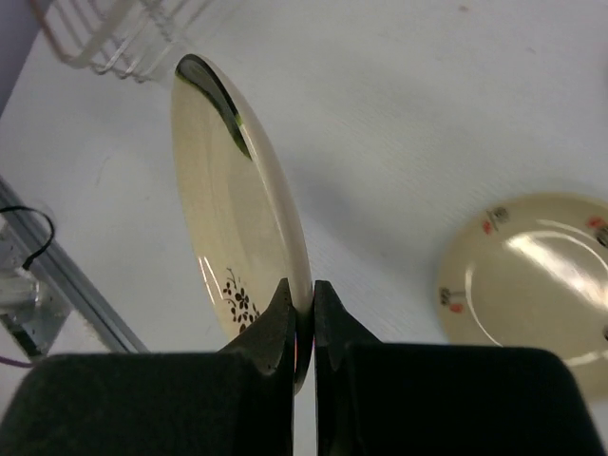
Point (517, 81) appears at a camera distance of 312 mm.
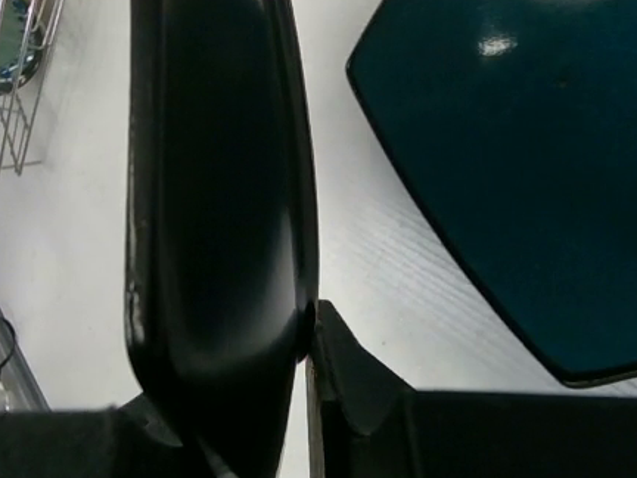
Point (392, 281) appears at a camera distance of 286 mm.
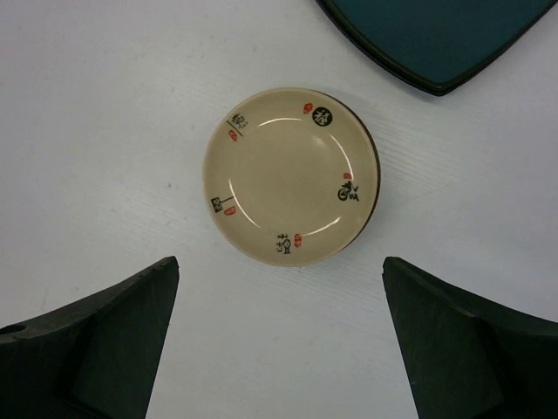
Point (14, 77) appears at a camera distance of 366 mm.
